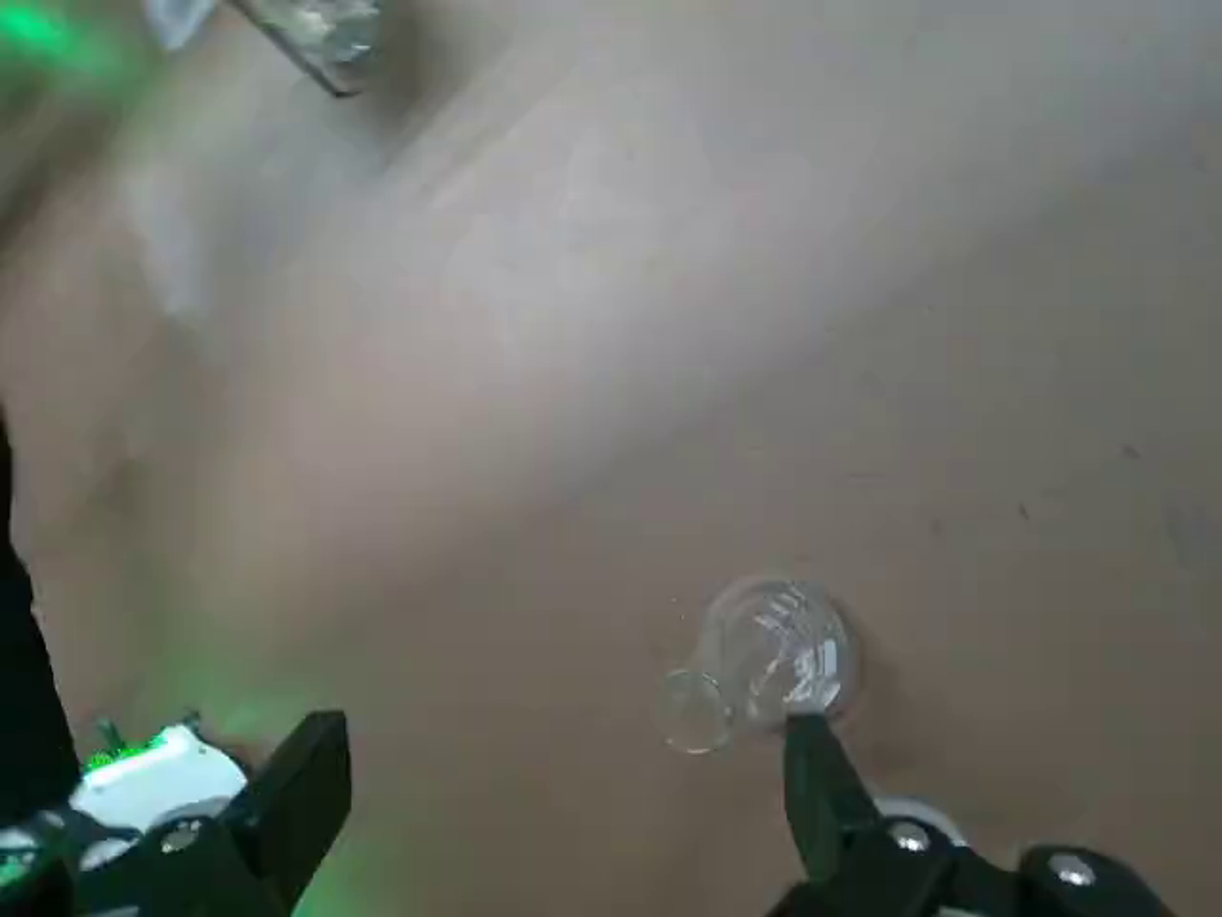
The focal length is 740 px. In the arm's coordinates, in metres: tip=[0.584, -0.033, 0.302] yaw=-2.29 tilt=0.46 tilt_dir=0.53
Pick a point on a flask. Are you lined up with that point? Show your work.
Flask: pixel (774, 652)
Where the gripper would land: (824, 567)
Error right in the image ≈ -0.030 m
Error up in the image ≈ -0.051 m
Image right, in the arm's axes = (cos(yaw), sin(yaw)) = (cos(-2.29), sin(-2.29)) = (-0.659, -0.752)
Image up, in the arm's axes = (-sin(yaw), cos(yaw)) = (0.752, -0.659)
Move = error right × image right + error up × image up = -0.030 × (-0.659, -0.752) + (-0.051) × (0.752, -0.659) = (-0.019, 0.056) m
Target = tip + move = (0.584, -0.033) + (-0.019, 0.056) = (0.565, 0.023) m
Length of the move = √((-0.019)² + 0.056²) = 0.059 m
Lined up (within 0.02 m)? 0.059 ≥ 0.02, so no
